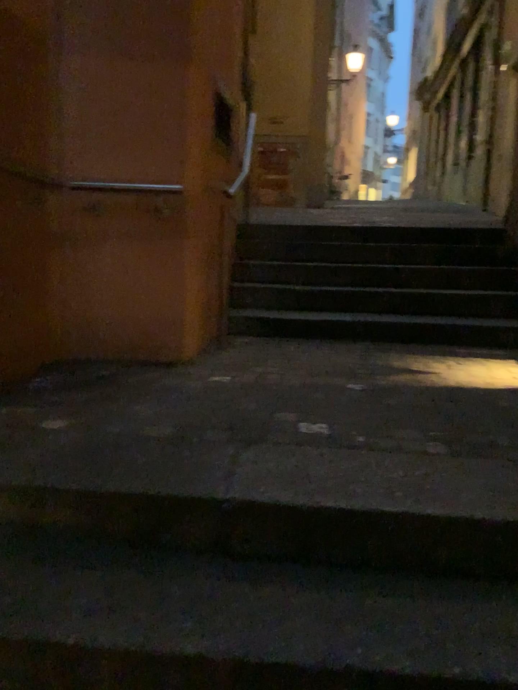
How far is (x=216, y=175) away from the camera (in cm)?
340

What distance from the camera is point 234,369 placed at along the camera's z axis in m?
2.73

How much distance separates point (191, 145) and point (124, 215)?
48 cm

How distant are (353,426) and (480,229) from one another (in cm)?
349

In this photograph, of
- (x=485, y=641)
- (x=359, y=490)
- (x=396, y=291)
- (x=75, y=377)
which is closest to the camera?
(x=485, y=641)

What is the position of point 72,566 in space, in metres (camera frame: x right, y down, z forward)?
(-0.45, 0.55, 1.39)

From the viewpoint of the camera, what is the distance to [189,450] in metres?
1.73

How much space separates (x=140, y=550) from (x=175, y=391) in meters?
0.95

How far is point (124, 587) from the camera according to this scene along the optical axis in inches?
51.7

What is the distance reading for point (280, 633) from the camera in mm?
1183

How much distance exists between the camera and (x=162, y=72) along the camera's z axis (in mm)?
2623

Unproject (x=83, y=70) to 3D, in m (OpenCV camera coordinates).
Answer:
(-0.79, -1.21, 2.60)

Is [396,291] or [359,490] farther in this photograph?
[396,291]

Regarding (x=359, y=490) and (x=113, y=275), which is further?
(x=113, y=275)

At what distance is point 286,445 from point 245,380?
769 mm

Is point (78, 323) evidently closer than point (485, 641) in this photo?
No

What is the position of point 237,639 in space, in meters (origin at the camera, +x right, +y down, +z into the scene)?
(-0.04, 0.61, 1.16)

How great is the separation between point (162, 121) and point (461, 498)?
2.08 m

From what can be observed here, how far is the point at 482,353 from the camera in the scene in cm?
328

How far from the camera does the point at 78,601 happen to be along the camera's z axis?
1261mm

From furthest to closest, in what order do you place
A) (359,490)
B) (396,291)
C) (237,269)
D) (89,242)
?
(237,269) > (396,291) > (89,242) > (359,490)

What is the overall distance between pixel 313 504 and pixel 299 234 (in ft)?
12.3

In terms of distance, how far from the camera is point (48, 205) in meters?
2.67
